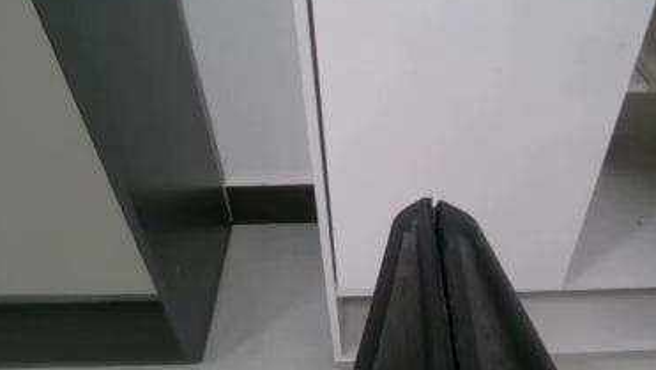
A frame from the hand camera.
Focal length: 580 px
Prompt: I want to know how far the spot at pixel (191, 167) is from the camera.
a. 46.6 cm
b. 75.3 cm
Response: b

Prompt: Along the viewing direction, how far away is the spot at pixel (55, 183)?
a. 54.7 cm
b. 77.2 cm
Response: a

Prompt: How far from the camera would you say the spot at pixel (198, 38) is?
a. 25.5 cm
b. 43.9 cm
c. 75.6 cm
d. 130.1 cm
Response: c

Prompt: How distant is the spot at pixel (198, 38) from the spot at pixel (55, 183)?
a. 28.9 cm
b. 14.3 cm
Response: a

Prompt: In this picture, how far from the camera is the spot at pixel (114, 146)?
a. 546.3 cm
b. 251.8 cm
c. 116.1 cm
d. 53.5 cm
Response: d

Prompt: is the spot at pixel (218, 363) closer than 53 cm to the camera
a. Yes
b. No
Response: b

